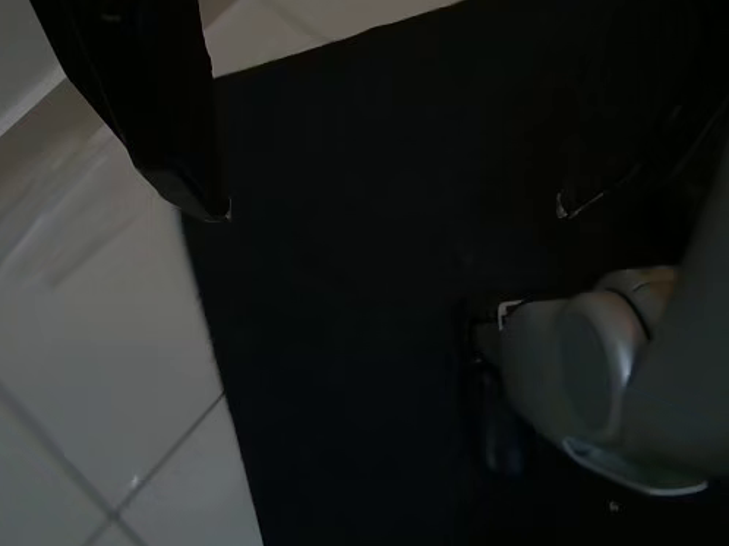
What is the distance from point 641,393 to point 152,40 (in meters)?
0.24

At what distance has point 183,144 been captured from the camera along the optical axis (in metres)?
0.08

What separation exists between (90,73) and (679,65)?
7.3 cm

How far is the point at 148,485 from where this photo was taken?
1.971 feet

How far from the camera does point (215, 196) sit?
98 mm

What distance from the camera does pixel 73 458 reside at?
23.60 inches

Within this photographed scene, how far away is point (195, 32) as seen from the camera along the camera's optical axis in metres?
0.08

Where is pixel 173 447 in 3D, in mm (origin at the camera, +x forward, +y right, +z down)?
(607, -197, 179)

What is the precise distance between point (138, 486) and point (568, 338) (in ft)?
1.59

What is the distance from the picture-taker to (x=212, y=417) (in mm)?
613

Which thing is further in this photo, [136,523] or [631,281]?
[136,523]

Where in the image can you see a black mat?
[359,400]

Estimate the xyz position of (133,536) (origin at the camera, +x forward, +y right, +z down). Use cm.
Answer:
(59.2, -23.2, 26.5)

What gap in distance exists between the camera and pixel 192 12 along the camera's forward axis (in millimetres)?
83

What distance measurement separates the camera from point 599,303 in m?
0.28

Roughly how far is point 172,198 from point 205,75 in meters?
0.02
